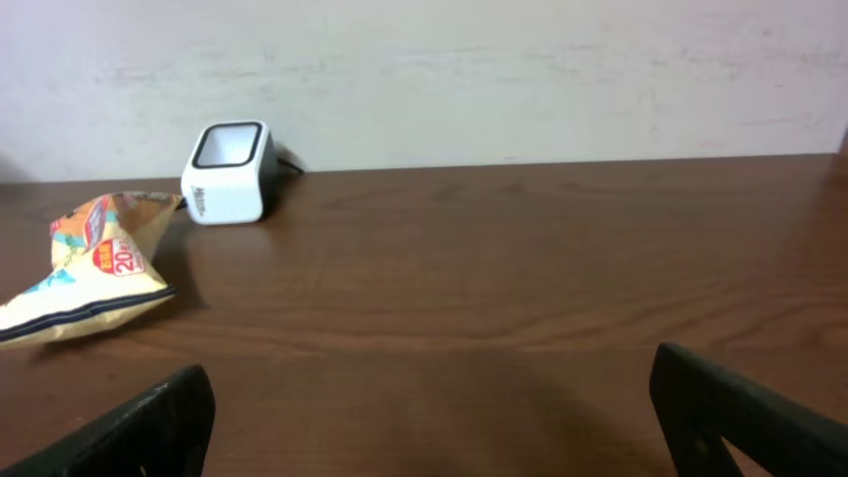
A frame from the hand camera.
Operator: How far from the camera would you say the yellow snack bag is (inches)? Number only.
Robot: 12.4
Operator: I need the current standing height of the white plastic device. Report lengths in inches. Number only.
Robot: 3.3
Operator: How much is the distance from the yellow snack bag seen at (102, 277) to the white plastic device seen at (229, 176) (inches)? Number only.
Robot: 7.2
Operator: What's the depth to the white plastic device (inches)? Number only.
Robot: 18.5
